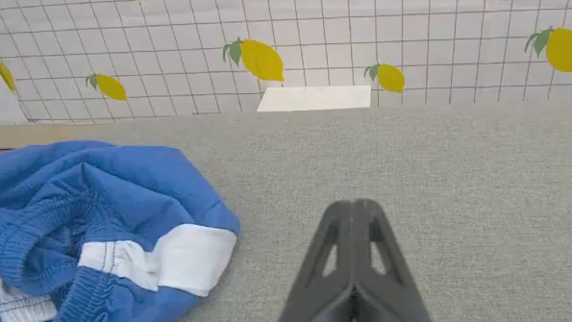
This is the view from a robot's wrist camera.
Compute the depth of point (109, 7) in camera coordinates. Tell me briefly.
94.3 cm from the camera.
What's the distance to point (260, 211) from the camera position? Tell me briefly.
About 32.5 cm from the camera.
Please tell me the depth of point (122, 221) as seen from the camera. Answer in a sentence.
It's about 29.3 cm away.
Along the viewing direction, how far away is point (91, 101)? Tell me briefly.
108.8 cm.
